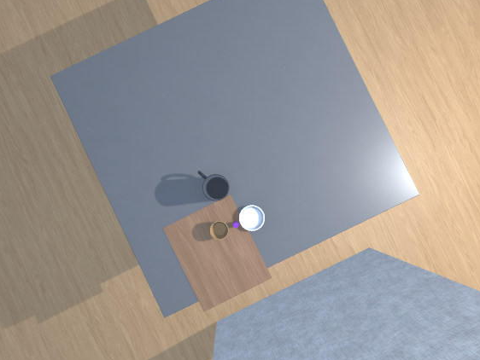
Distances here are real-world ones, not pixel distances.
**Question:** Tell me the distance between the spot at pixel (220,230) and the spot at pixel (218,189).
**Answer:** approx. 0.131 meters

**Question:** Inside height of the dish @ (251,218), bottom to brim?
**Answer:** approx. 0.012 meters

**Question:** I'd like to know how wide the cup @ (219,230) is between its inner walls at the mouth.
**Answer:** approx. 0.054 meters

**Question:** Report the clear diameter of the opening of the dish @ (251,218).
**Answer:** approx. 0.073 meters

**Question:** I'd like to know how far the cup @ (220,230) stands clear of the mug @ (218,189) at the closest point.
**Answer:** approx. 0.063 meters

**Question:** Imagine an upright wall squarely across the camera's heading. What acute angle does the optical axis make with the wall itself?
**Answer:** approx. 3 degrees

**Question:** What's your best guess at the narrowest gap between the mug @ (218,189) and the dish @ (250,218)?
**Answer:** approx. 0.065 meters

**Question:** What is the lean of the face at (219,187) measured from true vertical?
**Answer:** approx. 90 degrees

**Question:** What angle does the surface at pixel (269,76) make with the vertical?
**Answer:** approx. 90 degrees

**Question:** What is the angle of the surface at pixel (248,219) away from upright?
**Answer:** approx. 89 degrees

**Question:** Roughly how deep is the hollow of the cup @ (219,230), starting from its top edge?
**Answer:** approx. 0.039 meters

